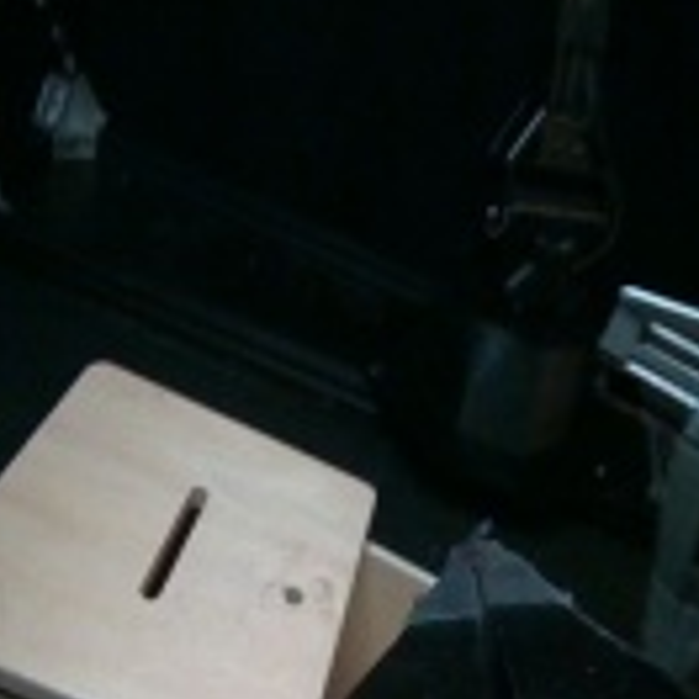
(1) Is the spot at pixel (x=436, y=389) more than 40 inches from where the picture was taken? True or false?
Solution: false
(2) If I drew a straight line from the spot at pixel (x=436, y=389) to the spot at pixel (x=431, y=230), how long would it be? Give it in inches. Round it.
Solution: 8 inches
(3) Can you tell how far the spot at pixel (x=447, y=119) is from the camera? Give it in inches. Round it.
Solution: 29 inches
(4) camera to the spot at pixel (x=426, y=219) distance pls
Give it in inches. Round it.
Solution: 31 inches
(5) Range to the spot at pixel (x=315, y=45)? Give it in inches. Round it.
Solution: 30 inches
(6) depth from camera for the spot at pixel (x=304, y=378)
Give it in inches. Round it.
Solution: 26 inches
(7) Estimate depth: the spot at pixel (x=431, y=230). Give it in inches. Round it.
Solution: 31 inches
